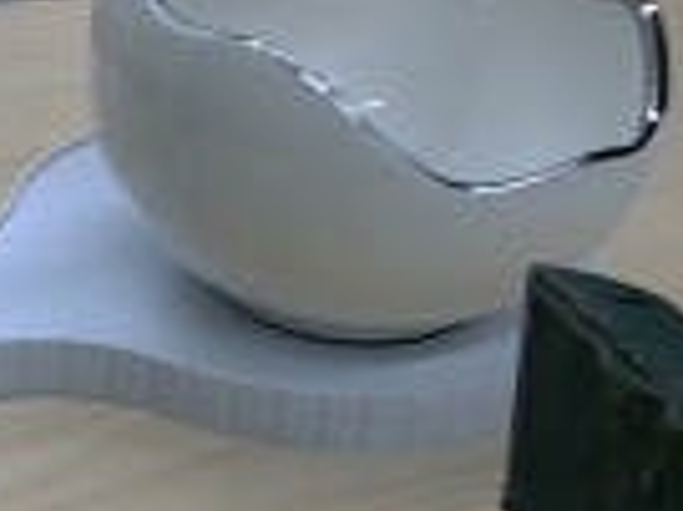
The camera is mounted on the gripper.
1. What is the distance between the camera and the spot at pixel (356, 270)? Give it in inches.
9.1
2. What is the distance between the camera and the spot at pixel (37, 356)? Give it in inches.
9.8
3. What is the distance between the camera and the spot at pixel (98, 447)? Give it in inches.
9.4
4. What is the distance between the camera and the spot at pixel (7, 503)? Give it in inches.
8.7
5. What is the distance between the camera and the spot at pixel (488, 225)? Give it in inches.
8.9
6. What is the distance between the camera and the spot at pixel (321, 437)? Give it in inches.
9.9
